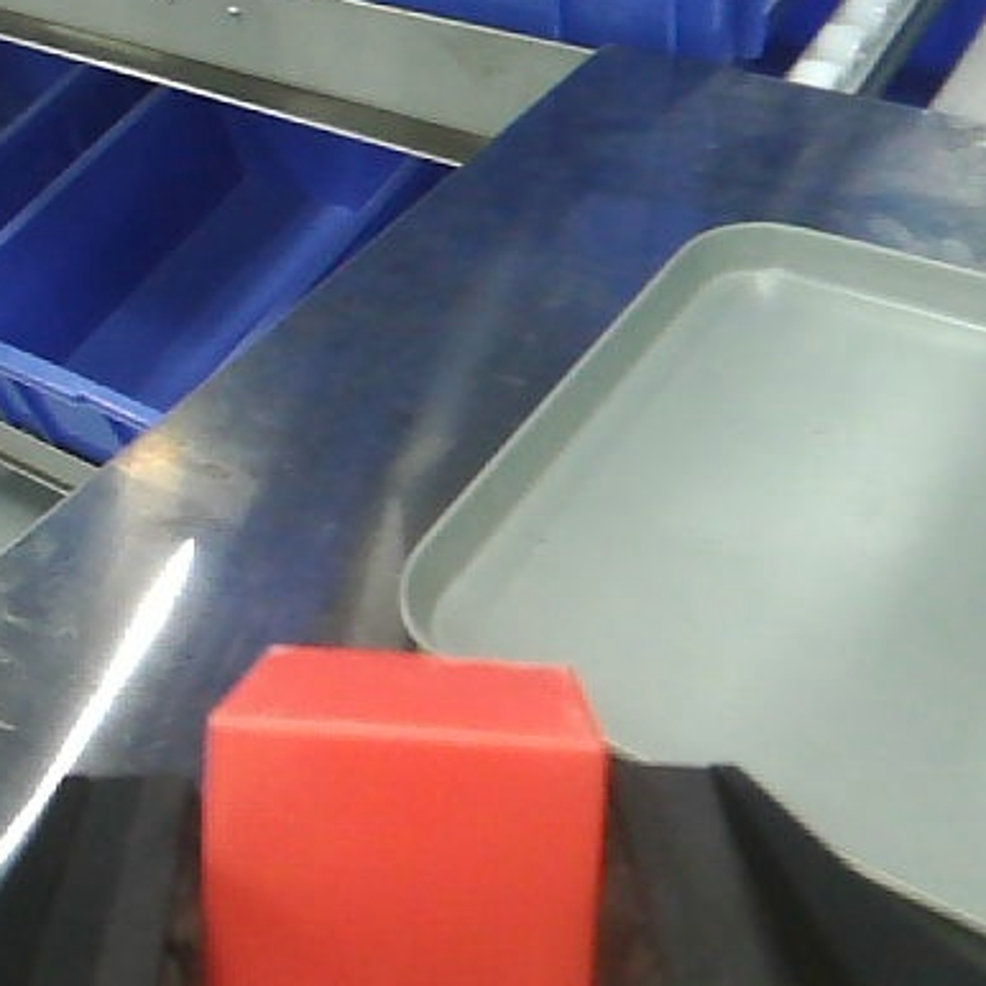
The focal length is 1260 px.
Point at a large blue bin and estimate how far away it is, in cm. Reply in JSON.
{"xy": [210, 210], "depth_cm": 139.3}
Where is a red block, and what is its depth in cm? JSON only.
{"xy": [404, 805], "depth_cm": 10.1}
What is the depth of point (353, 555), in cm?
39.9
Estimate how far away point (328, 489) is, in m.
0.42
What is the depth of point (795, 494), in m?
0.40
